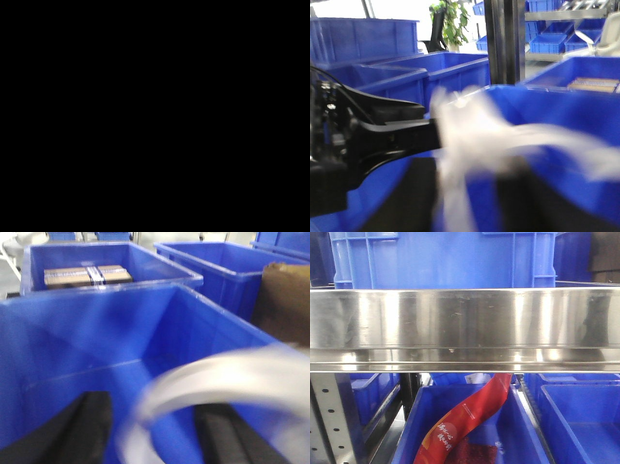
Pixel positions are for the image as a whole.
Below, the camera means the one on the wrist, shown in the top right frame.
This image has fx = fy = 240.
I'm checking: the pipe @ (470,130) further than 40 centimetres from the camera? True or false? False.
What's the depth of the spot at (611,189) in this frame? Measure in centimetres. 41.4 centimetres.
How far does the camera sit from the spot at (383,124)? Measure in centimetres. 21.3 centimetres.
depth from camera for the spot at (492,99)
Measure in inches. 20.7 inches.
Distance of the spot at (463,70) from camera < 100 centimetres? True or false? True.
